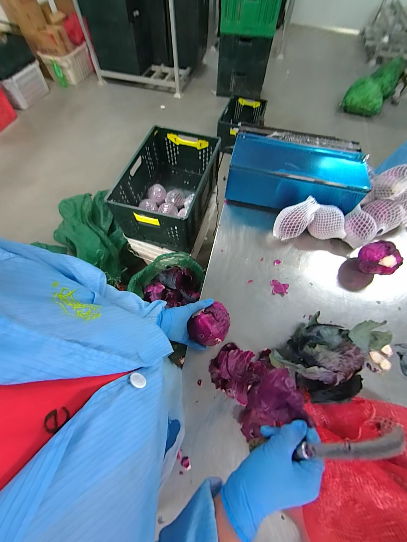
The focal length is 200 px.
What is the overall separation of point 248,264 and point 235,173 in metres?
0.349

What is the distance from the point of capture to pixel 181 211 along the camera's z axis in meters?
1.149

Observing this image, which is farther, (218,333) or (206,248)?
(206,248)

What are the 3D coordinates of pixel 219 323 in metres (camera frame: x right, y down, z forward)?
(0.040, 0.130, 0.502)

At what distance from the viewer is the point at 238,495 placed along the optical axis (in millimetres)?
251

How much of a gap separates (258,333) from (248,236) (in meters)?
0.377

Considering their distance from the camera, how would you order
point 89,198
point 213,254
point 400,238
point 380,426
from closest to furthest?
point 380,426 → point 213,254 → point 400,238 → point 89,198

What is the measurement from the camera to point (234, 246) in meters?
0.780

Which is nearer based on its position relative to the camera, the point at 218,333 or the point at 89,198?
the point at 218,333

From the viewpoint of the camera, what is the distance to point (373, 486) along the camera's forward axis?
353 mm

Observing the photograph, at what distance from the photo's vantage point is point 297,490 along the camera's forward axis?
0.248 m

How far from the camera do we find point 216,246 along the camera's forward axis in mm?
769

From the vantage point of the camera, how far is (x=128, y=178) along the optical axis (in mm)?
1067

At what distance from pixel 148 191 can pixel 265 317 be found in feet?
3.361

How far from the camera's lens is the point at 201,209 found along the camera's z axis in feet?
3.748

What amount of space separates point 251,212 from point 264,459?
786mm

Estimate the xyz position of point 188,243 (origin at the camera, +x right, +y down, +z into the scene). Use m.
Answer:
(-0.077, -0.148, 1.060)

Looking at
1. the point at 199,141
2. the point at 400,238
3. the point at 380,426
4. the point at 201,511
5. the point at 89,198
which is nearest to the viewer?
the point at 201,511

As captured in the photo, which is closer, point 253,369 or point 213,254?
point 253,369

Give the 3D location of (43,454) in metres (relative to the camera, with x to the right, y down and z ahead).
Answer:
(-0.114, 0.130, 0.144)

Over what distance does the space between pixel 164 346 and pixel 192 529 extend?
21.2 cm

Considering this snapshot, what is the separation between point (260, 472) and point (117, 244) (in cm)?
132.2

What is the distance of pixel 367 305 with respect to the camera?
2.272ft
